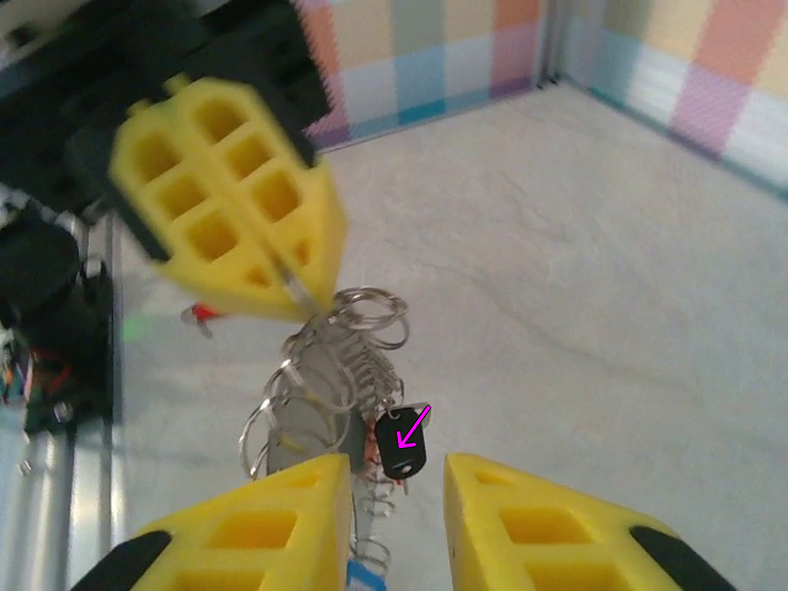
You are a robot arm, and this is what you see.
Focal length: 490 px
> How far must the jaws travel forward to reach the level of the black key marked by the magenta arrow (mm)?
33
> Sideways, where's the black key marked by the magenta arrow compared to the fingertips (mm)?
right: 2
